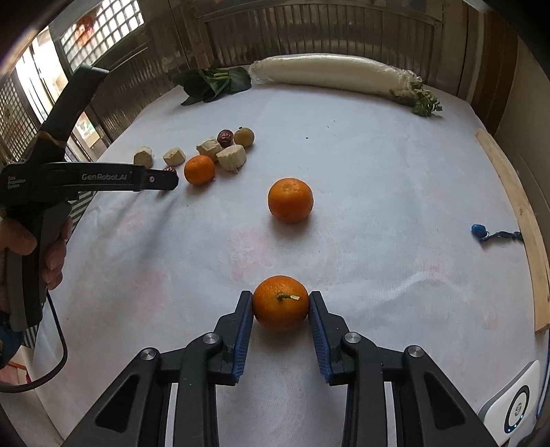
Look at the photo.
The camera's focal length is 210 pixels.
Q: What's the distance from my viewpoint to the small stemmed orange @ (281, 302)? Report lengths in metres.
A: About 0.106 m.
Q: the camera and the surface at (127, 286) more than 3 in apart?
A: Yes.
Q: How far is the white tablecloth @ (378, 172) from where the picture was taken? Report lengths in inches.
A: About 7.0 in.
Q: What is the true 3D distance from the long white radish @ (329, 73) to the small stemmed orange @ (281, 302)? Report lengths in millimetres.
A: About 361 mm.
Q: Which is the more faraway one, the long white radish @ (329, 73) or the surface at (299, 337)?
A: The long white radish @ (329, 73).
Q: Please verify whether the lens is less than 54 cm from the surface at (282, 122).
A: Yes.
